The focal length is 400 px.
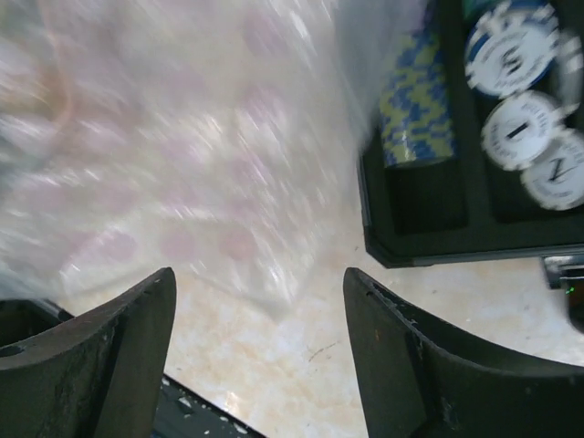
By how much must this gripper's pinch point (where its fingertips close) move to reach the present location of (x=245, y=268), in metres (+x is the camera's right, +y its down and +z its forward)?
(-0.028, 0.022, 0.193)

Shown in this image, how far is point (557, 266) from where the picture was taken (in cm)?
20.7

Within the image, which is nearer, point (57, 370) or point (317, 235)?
point (57, 370)

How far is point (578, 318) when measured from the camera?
222 mm

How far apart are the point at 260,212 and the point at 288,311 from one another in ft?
0.281

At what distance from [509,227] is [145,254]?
1.057 feet

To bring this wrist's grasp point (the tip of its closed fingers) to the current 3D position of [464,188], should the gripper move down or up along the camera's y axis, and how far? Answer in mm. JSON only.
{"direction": "up", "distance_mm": 38}

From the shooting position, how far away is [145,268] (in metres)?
0.396

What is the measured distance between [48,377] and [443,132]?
207 mm

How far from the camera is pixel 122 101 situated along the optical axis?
0.366m

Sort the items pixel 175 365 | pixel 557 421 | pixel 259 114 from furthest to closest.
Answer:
pixel 175 365
pixel 259 114
pixel 557 421

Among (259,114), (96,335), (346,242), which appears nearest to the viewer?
(96,335)

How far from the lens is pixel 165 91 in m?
0.353

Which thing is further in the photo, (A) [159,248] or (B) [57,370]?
(A) [159,248]

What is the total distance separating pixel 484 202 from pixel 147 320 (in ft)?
0.590

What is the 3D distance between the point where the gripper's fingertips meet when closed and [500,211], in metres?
0.144

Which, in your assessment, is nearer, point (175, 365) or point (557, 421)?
point (557, 421)

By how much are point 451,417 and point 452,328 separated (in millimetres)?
32

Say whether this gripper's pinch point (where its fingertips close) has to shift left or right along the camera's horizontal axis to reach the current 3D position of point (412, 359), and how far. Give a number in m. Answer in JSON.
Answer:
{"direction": "right", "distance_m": 0.037}

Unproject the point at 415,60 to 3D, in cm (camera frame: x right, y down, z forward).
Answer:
(6.6, -8.5, 21.5)

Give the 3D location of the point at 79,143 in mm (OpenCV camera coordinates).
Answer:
(-213, -76, 383)

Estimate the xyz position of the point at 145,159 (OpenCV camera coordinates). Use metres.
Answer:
(-0.141, -0.058, 0.372)

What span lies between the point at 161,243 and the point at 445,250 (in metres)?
0.267

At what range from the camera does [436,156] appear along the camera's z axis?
21.4 cm

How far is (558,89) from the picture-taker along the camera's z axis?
19.5 centimetres

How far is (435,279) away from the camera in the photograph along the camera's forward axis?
0.274 metres

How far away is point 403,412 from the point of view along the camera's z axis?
0.088m
